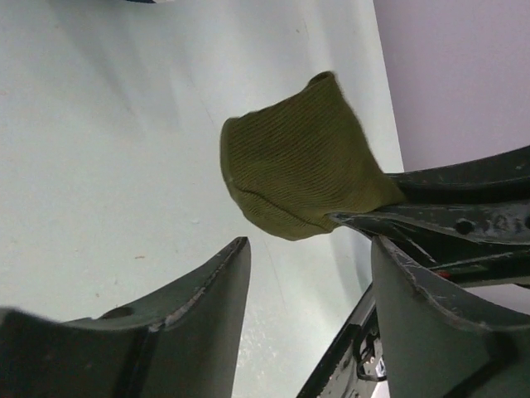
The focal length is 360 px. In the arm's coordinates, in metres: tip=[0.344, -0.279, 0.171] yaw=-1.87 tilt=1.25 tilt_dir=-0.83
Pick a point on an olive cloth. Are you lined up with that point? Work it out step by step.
Olive cloth: pixel (301, 170)
Spot straight below the gripper: (111, 240)
Gap right in the image ≈ 0.022 m
Gap up in the image ≈ 0.036 m
Image right, in the arm's axes = (cos(yaw), sin(yaw)) = (cos(-1.87), sin(-1.87)) = (-0.295, -0.956)
Image up, in the arm's axes = (-sin(yaw), cos(yaw)) = (0.956, -0.295)
Move = gap right × image right + gap up × image up = 0.022 × (-0.295, -0.956) + 0.036 × (0.956, -0.295) = (0.028, -0.032) m
New position = tip + move = (0.344, -0.279) + (0.028, -0.032) = (0.372, -0.311) m
Distance to move = √(0.028² + (-0.032)²) = 0.043 m
Lined up (within 0.02 m)? 0.043 ≥ 0.02, so no
